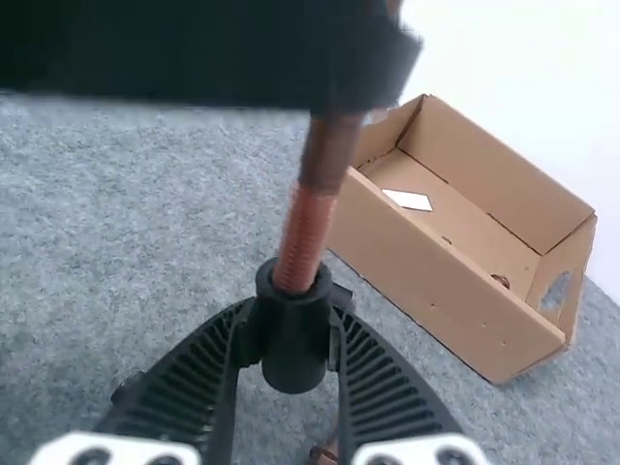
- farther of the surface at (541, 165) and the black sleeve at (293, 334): The surface at (541, 165)
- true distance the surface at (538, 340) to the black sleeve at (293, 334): 21 centimetres
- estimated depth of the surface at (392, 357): 10 centimetres
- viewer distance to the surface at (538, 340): 26 centimetres
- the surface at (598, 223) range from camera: 43 centimetres
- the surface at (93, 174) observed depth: 29 centimetres
